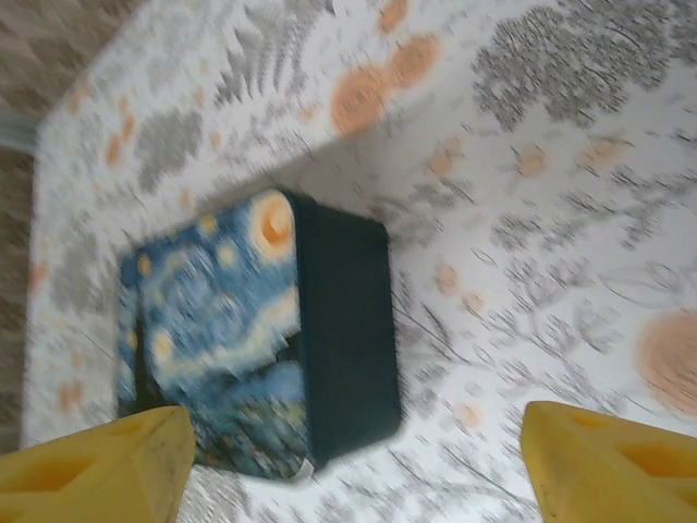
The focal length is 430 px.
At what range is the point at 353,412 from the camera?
0.193m

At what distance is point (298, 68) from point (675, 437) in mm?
305

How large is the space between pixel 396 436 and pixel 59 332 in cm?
51.1

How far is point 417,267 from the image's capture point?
0.231 meters

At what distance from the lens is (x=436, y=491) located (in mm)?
210

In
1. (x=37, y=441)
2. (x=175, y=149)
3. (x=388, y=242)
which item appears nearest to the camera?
(x=388, y=242)

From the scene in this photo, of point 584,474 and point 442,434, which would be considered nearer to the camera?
point 584,474

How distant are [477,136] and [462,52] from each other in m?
0.050

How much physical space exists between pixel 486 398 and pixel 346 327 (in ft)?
0.243

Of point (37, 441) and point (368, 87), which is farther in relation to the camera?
point (37, 441)

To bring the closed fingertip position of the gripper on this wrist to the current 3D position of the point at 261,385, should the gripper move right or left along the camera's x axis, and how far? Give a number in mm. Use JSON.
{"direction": "left", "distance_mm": 41}

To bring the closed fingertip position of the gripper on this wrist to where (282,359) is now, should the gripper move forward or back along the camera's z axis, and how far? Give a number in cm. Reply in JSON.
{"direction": "forward", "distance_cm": 8.8}

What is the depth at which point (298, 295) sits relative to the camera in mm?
179

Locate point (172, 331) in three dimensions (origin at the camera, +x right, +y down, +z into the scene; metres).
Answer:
(-0.100, 0.039, 0.237)

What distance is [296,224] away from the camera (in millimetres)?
185

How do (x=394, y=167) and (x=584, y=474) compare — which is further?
(x=394, y=167)

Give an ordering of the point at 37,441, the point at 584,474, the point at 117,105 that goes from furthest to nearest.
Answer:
the point at 37,441, the point at 117,105, the point at 584,474

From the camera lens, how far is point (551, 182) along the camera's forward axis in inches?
7.57

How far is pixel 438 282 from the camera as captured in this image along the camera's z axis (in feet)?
0.728

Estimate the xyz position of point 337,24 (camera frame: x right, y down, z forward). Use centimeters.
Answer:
(-1.0, -16.1, 28.8)

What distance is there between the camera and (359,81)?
270mm

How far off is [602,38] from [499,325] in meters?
0.135

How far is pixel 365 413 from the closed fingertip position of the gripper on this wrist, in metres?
0.113

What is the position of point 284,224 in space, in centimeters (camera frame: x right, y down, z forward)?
(-2.9, -1.6, 18.8)

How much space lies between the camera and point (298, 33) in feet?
1.021

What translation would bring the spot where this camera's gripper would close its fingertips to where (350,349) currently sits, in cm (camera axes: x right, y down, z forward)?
(-0.2, 0.5, 10.4)

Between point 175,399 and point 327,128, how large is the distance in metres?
0.190
